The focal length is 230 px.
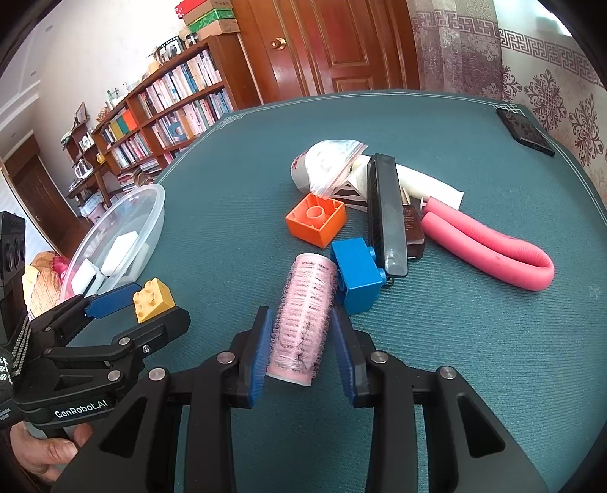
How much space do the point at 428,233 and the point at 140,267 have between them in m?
0.258

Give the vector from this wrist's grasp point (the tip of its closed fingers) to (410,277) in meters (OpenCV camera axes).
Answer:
(0.069, -0.021, 0.006)

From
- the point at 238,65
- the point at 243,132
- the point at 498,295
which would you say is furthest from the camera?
the point at 238,65

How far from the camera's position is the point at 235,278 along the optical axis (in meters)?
0.173

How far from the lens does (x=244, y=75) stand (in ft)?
3.000

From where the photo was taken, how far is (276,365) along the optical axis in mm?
105

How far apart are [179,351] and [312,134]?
305mm

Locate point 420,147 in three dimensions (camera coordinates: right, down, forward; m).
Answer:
(0.138, -0.121, 0.220)

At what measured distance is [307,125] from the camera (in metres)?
0.327

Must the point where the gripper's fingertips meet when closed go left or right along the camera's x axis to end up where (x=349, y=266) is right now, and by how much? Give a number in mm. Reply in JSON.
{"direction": "right", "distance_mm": 25}

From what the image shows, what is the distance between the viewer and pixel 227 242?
201 mm

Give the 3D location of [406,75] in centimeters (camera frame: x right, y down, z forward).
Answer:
(48.6, -81.0, 74.7)

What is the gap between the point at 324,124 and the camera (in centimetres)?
31.7

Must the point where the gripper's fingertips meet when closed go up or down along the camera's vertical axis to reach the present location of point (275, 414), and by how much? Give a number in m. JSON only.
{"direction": "down", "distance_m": 0.051}

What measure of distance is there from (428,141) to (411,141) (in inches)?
0.89

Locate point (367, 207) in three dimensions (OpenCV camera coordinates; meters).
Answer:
(0.053, -0.036, 0.175)

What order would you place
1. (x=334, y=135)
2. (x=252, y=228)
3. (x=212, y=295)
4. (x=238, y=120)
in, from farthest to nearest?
1. (x=238, y=120)
2. (x=334, y=135)
3. (x=252, y=228)
4. (x=212, y=295)

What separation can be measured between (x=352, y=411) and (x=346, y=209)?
147mm

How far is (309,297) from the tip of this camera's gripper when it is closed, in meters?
0.021

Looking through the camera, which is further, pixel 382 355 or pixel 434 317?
pixel 434 317

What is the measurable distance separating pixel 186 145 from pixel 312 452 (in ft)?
5.054

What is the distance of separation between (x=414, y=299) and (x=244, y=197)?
0.633 feet

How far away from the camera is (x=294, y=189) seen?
224mm

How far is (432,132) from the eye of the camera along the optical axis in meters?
0.235

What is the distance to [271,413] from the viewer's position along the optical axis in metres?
0.106

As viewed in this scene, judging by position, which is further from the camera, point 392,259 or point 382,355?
point 392,259

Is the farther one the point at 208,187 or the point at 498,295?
the point at 208,187
